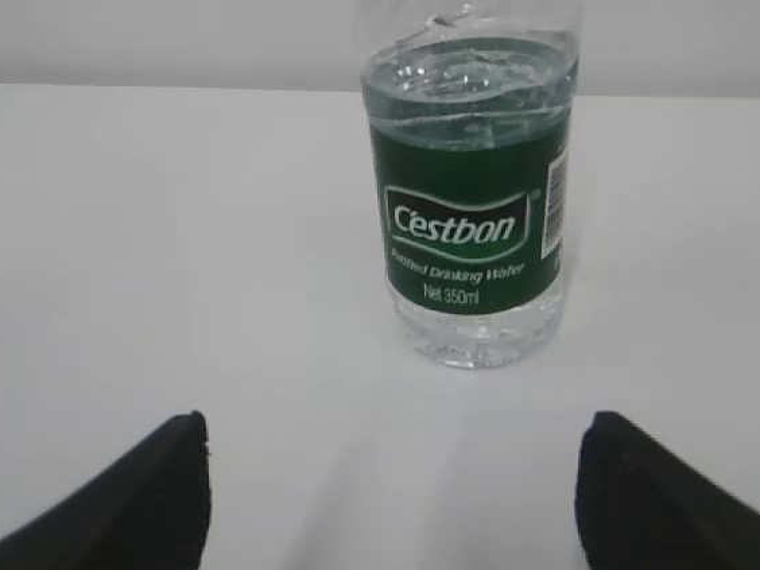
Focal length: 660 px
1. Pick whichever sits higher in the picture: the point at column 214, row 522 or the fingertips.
the fingertips
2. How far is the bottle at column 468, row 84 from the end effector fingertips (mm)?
92 mm
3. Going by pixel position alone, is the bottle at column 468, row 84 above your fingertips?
yes
